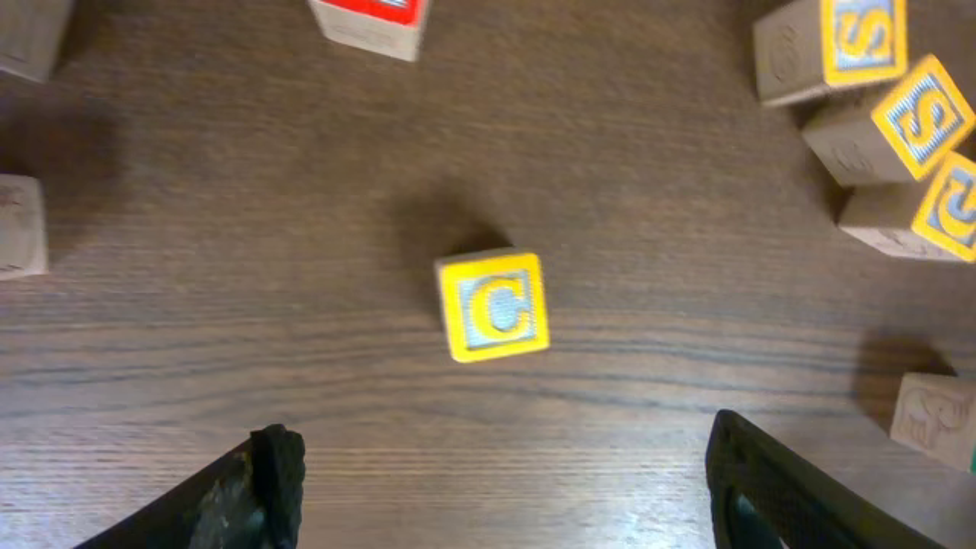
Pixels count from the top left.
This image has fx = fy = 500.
What lateral offset separates the yellow block at pixel (943, 223) from the gripper's fingertips? Roughly is fine.
Answer: right by 159 millimetres
To line the tool tip up with the yellow block at pixel (943, 223), do you move up or down in the image?
Answer: up
I need the approach-axis distance from the fingertips to the yellow block at pixel (943, 223). Roughly is fine.
Answer: 91 millimetres
